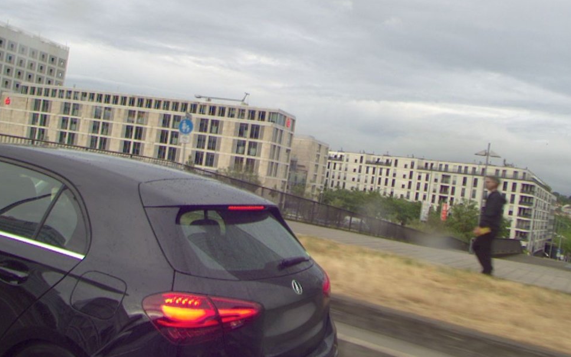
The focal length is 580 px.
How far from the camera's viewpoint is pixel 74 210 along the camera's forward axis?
2719 millimetres

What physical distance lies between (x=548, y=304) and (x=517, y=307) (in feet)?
3.72

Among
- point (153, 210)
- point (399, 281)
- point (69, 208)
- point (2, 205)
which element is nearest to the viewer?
point (153, 210)

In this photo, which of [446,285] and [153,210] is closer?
[153,210]

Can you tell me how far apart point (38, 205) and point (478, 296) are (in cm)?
554

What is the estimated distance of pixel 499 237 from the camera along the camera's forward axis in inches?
373

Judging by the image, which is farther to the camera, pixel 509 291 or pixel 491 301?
pixel 509 291

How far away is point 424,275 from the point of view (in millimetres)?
7897

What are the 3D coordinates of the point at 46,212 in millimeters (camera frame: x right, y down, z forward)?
(-1328, 182, 3139)

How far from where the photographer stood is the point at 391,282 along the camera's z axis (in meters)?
6.78

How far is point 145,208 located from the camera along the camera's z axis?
2450mm

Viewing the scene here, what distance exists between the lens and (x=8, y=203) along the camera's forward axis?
2.83m

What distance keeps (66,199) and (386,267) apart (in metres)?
5.48

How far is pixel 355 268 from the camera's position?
281 inches

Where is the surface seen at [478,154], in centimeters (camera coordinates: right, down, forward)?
(1139, -140, 3569)

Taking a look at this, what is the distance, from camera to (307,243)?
318 cm

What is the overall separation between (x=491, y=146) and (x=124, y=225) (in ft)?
114

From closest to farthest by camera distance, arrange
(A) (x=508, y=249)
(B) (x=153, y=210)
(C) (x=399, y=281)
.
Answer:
(B) (x=153, y=210) < (C) (x=399, y=281) < (A) (x=508, y=249)

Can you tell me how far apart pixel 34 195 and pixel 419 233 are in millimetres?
52836

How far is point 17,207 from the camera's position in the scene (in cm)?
277

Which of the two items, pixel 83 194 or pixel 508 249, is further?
pixel 508 249

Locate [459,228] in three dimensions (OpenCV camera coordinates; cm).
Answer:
(2204, 611, 7637)

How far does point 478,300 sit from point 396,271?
3.97 feet
